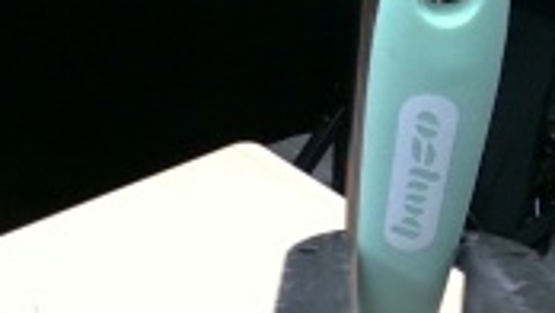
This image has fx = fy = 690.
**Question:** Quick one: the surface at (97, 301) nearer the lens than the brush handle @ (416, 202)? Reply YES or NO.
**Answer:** NO

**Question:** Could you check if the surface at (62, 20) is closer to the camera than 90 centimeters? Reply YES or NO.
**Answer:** NO

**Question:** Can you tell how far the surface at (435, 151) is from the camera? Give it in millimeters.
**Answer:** It's roughly 91 millimeters from the lens.

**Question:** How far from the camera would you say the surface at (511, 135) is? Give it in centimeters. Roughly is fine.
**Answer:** 137 centimeters, roughly.

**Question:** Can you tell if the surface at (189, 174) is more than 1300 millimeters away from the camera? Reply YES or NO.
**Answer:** NO

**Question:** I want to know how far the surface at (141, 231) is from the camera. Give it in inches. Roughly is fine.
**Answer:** The depth is 26 inches.

